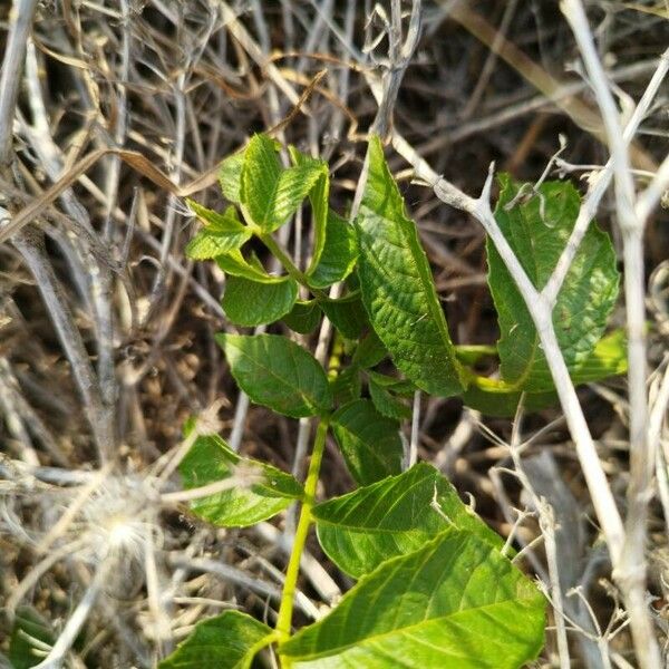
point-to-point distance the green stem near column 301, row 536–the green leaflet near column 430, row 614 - 5 cm
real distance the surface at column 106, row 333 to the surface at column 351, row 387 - 9 cm
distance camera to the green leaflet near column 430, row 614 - 32 cm
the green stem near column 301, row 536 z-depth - 35 cm
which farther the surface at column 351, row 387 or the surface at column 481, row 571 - the surface at column 351, row 387
